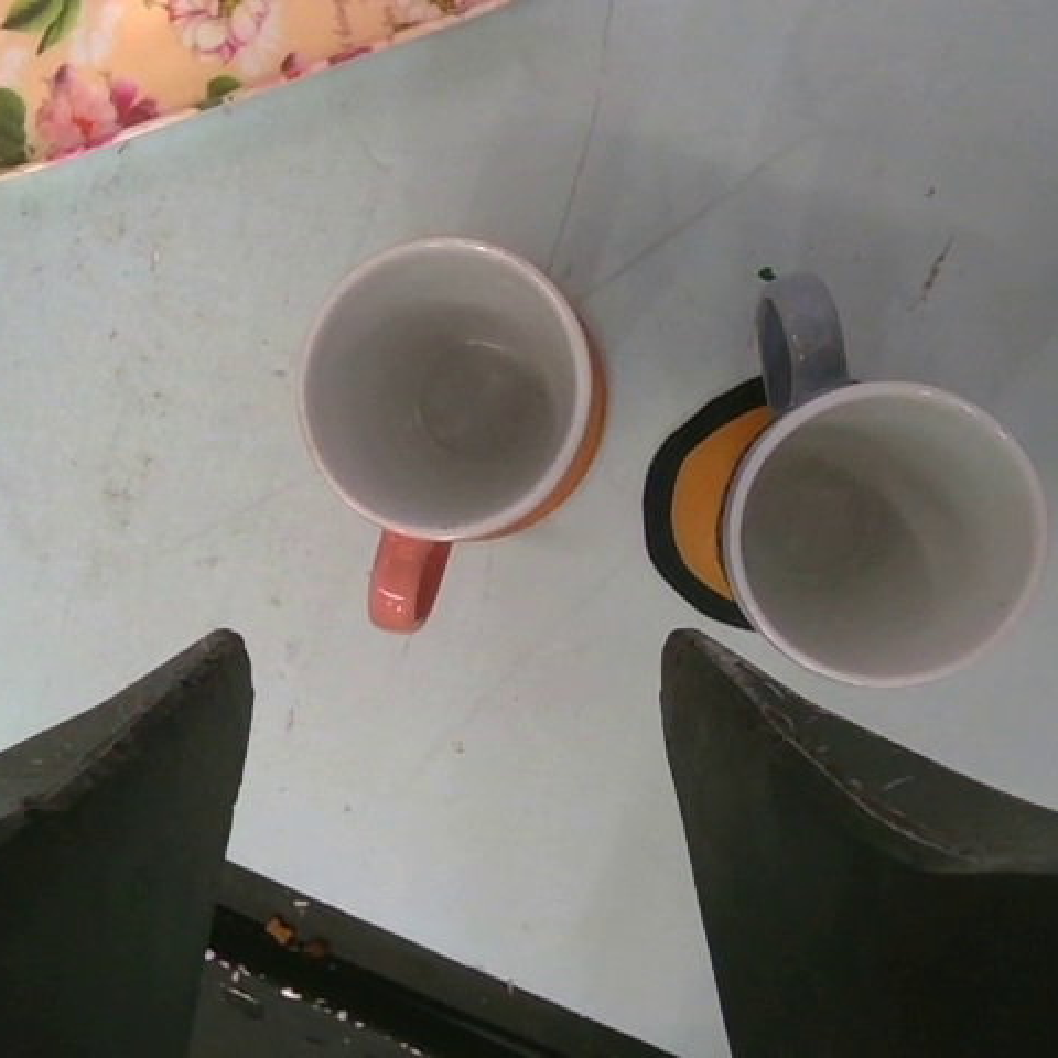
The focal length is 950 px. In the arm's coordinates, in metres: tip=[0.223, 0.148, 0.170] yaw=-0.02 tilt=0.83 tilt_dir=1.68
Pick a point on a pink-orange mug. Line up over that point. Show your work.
Pink-orange mug: at (450, 373)
Where the gripper would land: (532, 554)
Gap right in the picture ≈ -0.023 m
Gap up in the picture ≈ 0.058 m
Picture right, in the arm's axes = (cos(yaw), sin(yaw)) = (cos(-0.02), sin(-0.02)) = (1.000, -0.020)
Picture up, in the arm's axes = (-sin(yaw), cos(yaw)) = (0.020, 1.000)
Move = gap right · picture right + gap up · picture up = -0.023 · (1.000, -0.020) + 0.058 · (0.020, 1.000) = (-0.022, 0.058) m
Goal = tip + move = (0.223, 0.148) + (-0.022, 0.058) = (0.201, 0.206) m
Distance to move = √((-0.022)² + 0.058²) = 0.062 m
Lined up before the move (within 0.02 m)? 0.062 ≥ 0.02, so no
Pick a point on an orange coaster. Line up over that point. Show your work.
Orange coaster: at (697, 461)
Where the gripper would land: (532, 554)
Gap right in the picture ≈ 0.053 m
Gap up in the picture ≈ 0.029 m
Picture right, in the arm's axes = (cos(yaw), sin(yaw)) = (cos(-0.02), sin(-0.02)) = (1.000, -0.020)
Picture up, in the arm's axes = (-sin(yaw), cos(yaw)) = (0.020, 1.000)
Move = gap right · picture right + gap up · picture up = 0.053 · (1.000, -0.020) + 0.029 · (0.020, 1.000) = (0.054, 0.028) m
Goal = tip + move = (0.223, 0.148) + (0.054, 0.028) = (0.277, 0.176) m
Distance to move = √(0.054² + 0.028²) = 0.061 m
Lined up before the move (within 0.02 m)? 0.061 ≥ 0.02, so no
